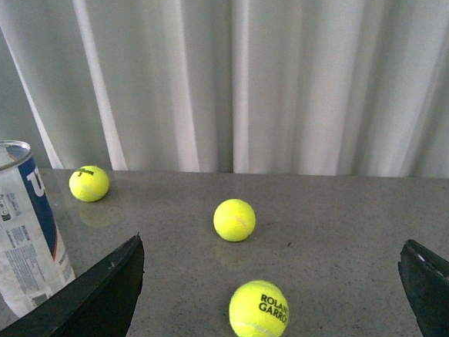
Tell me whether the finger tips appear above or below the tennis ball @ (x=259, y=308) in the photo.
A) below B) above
B)
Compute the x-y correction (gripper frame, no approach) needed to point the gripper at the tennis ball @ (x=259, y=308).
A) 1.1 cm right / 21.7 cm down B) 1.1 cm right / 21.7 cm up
A)
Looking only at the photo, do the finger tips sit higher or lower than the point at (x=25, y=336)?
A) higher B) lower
A)
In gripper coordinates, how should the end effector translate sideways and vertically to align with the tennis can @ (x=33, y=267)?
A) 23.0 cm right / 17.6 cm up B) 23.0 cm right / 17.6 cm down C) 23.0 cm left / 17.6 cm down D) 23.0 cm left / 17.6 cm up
C)
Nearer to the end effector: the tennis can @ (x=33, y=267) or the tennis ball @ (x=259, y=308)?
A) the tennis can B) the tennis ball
B)
